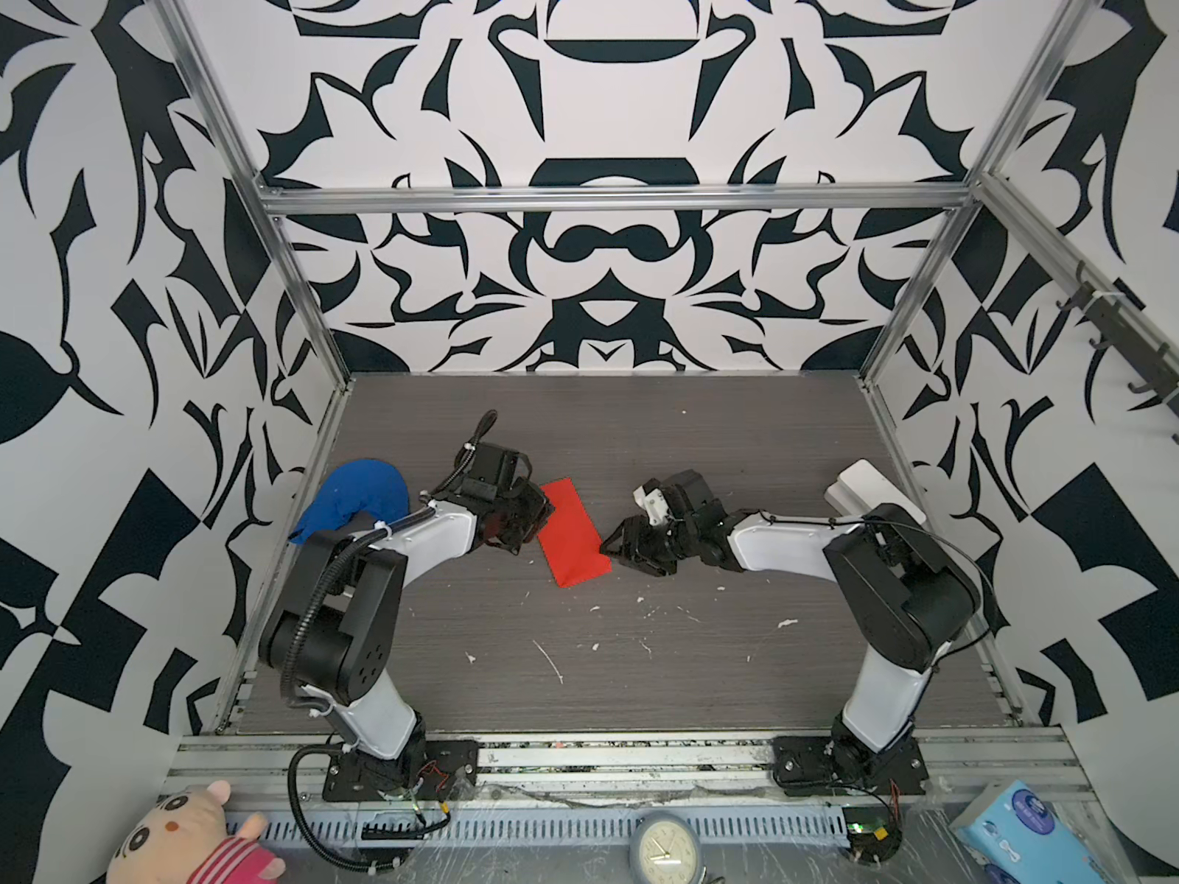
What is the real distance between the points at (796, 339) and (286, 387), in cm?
105.9
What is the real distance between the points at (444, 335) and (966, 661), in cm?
111.0
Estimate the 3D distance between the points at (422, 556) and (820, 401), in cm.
96.9
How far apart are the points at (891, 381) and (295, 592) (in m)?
1.226
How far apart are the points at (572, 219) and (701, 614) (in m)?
0.721
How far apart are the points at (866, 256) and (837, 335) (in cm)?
20.0
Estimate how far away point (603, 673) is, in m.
0.843
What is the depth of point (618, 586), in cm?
93.4
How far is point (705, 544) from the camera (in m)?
0.739
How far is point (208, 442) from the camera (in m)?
0.856
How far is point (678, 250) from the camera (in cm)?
106.3
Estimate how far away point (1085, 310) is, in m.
0.715
